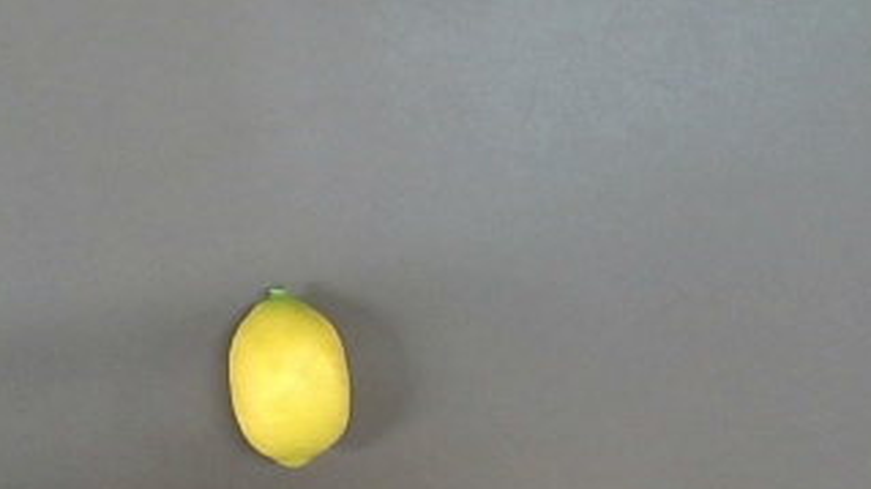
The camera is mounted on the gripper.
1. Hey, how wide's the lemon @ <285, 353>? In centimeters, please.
I'd say 6.1 cm.
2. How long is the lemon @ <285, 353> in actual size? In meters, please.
0.089 m.
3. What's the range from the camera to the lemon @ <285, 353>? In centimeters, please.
53.0 cm from the camera.
